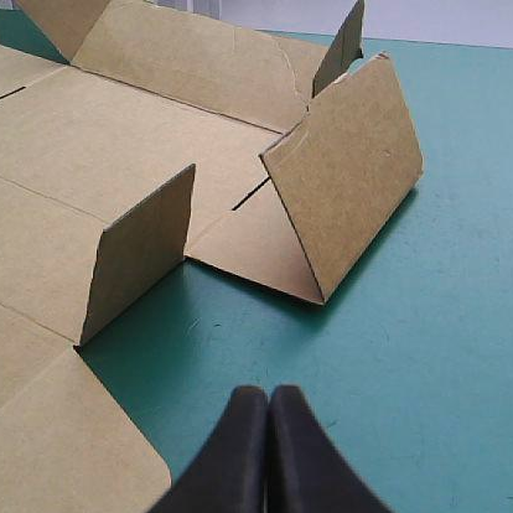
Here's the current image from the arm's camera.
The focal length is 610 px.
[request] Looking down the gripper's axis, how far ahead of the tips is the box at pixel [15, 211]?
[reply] About 12.4 in along the axis.
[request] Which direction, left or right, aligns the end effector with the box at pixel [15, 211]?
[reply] Left, judging by the image.
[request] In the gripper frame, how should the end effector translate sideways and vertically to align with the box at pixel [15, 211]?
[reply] Move the gripper 6.8 in left and 1.7 in down.
